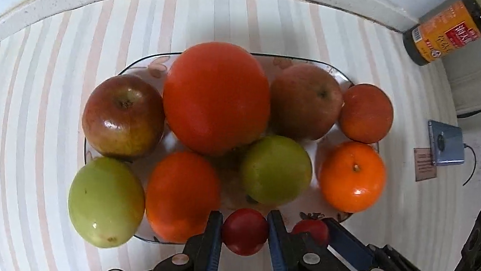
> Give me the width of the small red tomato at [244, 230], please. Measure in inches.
approximately 1.0 inches
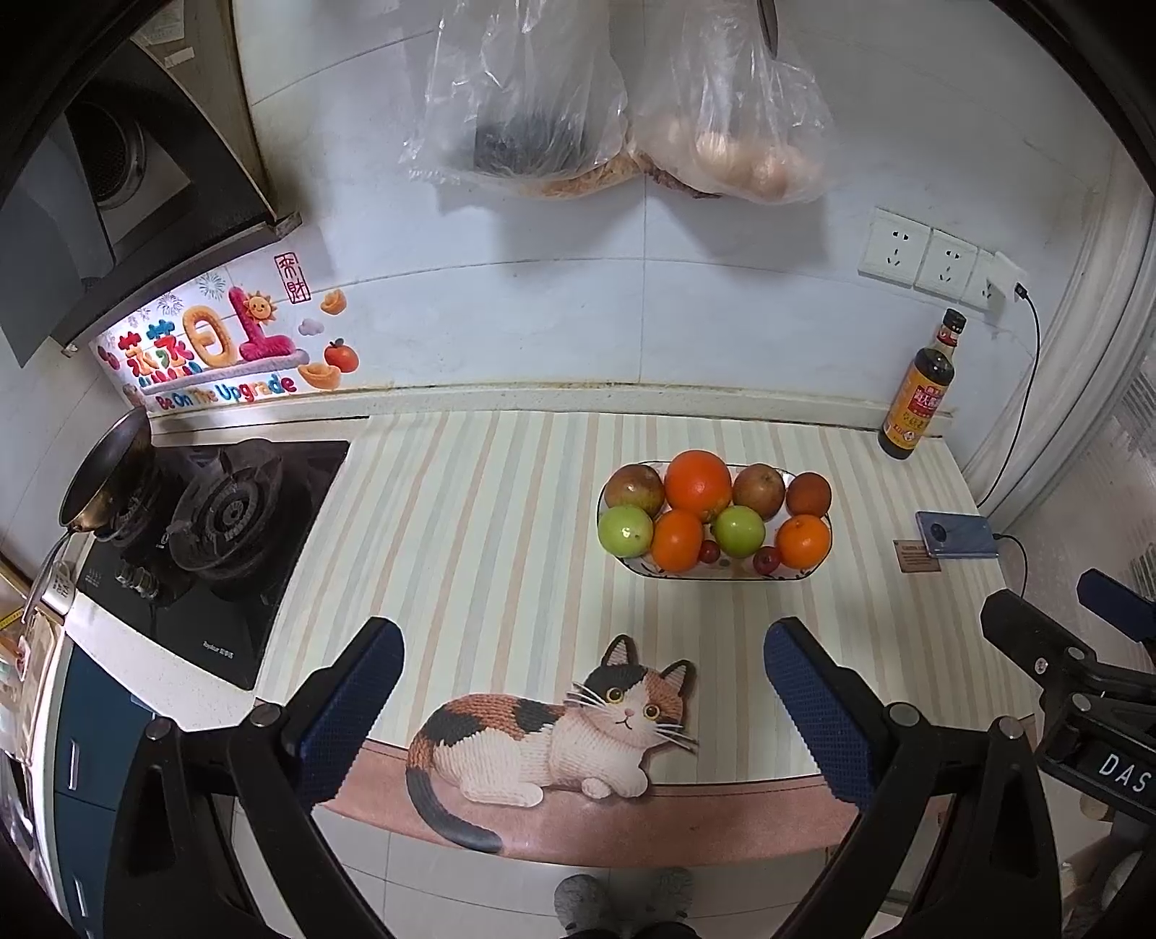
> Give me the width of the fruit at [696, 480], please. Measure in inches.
approximately 2.9 inches
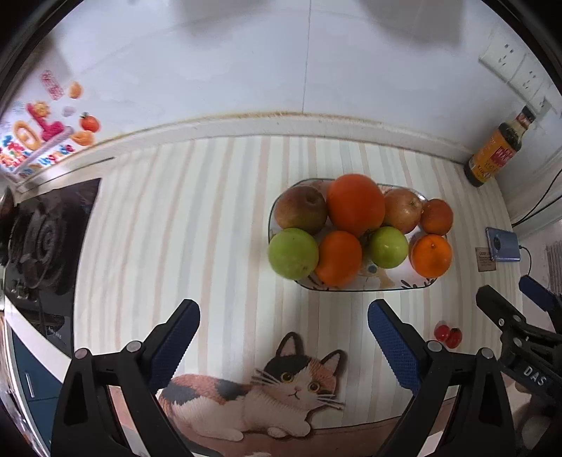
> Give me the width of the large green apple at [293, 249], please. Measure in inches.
approximately 2.1 inches
